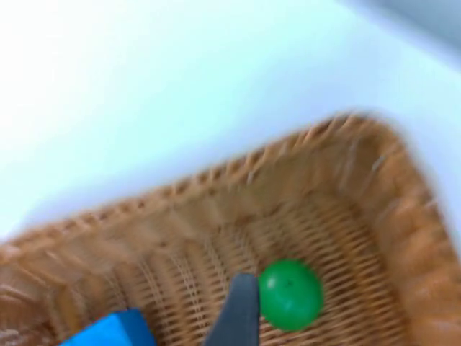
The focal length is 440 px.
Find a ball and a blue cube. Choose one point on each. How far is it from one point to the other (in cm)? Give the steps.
Ball: at (289, 294), depth: about 27.3 cm
Blue cube: at (109, 332), depth: about 25.9 cm
Offset in the image plane: about 10.9 cm
Depth offset = 27.3 - 25.9 = 1.4 cm
Distance = sqrt(offset in the image plane^2 + depth offset^2) = sqrt(10.9^2 + 1.4^2) = 11.0 cm
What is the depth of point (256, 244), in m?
0.311
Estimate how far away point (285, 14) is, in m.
0.343
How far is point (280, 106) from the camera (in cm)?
33.7
